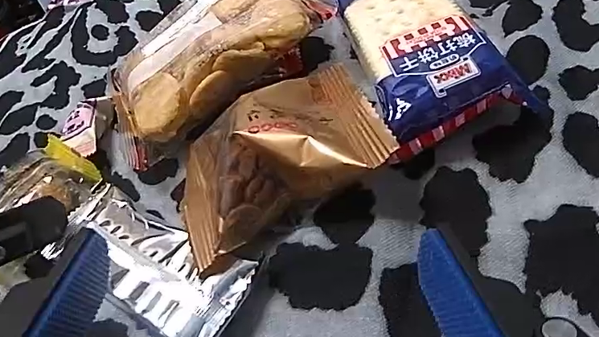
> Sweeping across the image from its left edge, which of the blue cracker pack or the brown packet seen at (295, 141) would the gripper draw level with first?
the brown packet
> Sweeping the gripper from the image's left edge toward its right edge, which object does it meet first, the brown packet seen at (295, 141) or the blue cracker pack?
the brown packet
